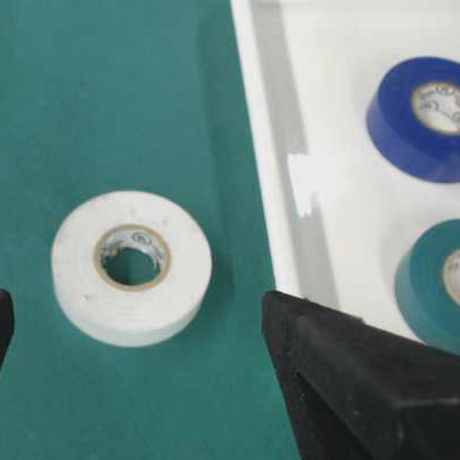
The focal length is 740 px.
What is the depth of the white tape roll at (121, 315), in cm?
34.0
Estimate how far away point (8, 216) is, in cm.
36.8
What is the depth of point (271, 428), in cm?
32.9
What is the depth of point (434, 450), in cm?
8.0
